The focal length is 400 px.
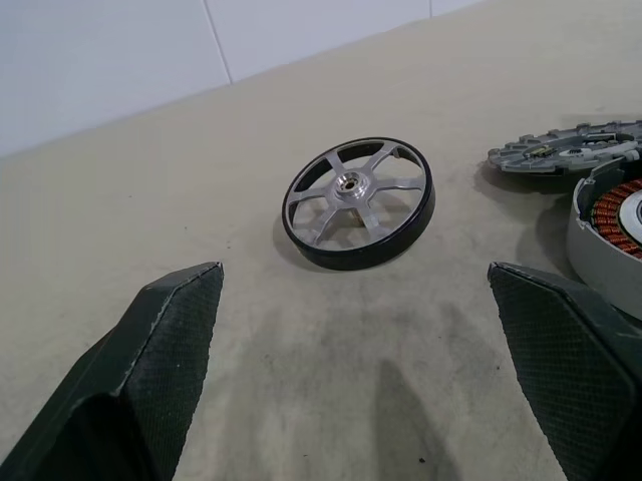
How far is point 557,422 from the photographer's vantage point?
0.074 metres

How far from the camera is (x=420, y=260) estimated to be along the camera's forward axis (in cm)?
20.6

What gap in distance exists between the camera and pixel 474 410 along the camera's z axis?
13.6 centimetres

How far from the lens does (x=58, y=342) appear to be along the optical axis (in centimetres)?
22.2

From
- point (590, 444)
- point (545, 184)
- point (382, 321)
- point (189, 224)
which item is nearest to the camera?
point (590, 444)

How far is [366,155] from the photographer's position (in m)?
0.246

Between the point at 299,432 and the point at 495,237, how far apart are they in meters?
0.138

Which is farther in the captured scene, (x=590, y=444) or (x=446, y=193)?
(x=446, y=193)

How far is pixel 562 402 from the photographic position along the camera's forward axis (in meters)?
0.072

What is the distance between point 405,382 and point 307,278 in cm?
8.4

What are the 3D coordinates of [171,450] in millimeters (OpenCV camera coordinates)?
(-27, 37, 69)

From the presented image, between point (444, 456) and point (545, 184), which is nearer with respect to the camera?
point (444, 456)

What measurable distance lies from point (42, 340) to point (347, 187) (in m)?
0.200

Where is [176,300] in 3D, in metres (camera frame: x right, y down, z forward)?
(-0.028, 0.011, 0.074)

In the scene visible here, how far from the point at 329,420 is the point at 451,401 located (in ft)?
0.148

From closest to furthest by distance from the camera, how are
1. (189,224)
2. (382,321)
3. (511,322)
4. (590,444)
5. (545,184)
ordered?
(590,444) < (511,322) < (382,321) < (545,184) < (189,224)

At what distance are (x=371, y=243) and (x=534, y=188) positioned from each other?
0.107 metres

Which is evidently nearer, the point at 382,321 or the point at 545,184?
the point at 382,321

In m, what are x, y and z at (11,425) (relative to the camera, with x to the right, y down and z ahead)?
(-0.148, 0.087, 0.184)

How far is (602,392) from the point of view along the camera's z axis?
2.40 inches

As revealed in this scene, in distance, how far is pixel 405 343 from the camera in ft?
0.543

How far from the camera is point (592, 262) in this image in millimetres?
150

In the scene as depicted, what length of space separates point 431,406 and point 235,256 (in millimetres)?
151
